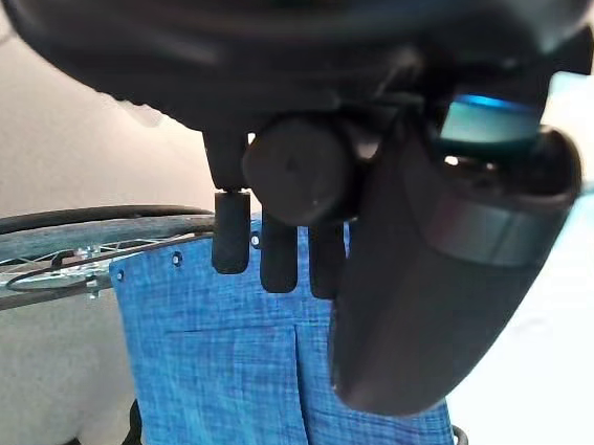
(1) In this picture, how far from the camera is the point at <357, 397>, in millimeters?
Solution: about 79 mm
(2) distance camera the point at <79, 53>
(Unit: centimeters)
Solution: about 5.1 cm
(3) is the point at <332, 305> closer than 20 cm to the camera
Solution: yes
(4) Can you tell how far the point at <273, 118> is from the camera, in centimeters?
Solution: about 6.2 cm
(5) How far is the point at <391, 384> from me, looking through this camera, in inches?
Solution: about 2.8 in
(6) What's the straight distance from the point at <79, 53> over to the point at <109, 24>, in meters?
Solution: about 0.009 m
